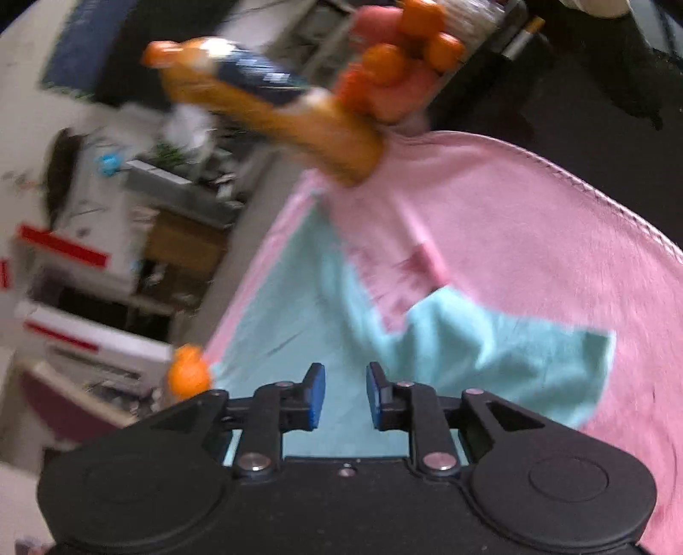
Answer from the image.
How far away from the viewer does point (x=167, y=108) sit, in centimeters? 164.7cm.
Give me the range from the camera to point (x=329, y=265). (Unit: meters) 0.328m.
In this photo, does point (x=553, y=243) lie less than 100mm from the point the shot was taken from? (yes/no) No.
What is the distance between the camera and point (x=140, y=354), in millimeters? 3052mm.
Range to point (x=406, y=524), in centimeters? 4.1cm.
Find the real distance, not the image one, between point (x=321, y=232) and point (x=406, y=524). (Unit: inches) 13.6in.
